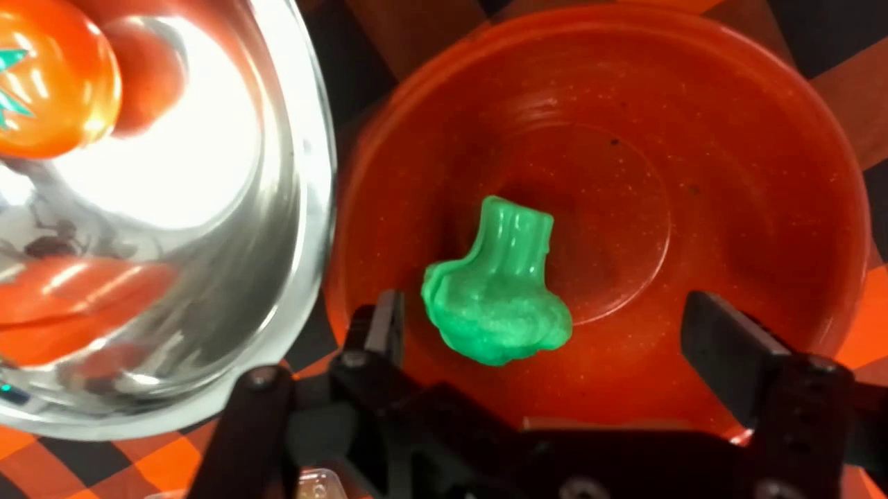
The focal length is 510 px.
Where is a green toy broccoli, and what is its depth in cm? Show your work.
Pixel: (499, 297)
Opposite edges: (480, 219), (507, 363)
Apparent span = sqrt((507 - 480)**2 + (363 - 219)**2) = 147 px
Real span ~ 5.3 cm
Distance = focal length * real span / apparent span = 510 * 5.3 / 147 = 18.4 cm
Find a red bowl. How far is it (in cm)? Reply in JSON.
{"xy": [755, 139], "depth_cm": 15.2}
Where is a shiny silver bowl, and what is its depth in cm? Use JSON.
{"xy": [305, 172], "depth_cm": 13.3}
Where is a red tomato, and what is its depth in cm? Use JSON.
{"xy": [56, 84], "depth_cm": 17.2}
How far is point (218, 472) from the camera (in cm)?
8.3
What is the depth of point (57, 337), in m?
0.198
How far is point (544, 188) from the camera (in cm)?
20.0
